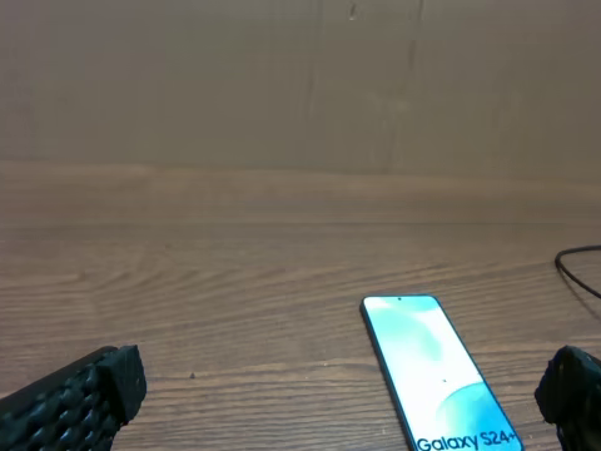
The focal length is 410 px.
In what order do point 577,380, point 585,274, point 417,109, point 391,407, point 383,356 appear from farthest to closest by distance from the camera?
point 417,109
point 585,274
point 383,356
point 391,407
point 577,380

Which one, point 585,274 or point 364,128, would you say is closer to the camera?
point 585,274

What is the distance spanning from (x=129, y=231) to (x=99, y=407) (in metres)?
0.383

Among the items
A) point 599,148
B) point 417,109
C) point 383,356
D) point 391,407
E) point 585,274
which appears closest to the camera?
point 391,407

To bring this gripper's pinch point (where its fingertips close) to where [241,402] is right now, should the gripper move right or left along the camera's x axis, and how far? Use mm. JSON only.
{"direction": "left", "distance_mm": 45}

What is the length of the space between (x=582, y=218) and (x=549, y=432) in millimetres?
443

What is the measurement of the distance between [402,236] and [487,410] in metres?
0.246

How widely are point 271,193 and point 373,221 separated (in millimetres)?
142

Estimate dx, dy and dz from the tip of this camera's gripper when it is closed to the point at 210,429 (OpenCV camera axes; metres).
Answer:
(-0.061, 0.094, 0.163)

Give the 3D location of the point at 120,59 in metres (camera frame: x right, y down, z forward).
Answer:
(-0.225, -0.209, 0.524)

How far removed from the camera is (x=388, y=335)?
0.333 m

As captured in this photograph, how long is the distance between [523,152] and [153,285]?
643 mm

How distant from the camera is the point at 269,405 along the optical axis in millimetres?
276

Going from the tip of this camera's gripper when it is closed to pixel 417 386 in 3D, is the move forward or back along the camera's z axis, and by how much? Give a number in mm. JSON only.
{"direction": "forward", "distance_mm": 195}

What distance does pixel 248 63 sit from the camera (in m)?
0.552

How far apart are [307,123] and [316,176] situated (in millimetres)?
79

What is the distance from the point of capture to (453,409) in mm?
275

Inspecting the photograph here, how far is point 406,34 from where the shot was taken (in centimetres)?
56.7

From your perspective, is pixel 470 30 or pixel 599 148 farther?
pixel 599 148

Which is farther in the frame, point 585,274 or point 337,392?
point 585,274

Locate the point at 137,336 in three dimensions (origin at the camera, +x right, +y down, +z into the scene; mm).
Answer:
(-124, 84, 316)

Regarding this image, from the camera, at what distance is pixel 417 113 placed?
62.6cm

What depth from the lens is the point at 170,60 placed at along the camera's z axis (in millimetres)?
535

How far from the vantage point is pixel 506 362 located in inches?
12.90

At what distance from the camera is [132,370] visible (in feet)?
0.315

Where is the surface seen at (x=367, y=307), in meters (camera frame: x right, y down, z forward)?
(0.060, 0.073, 0.360)

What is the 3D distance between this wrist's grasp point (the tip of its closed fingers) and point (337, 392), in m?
0.213
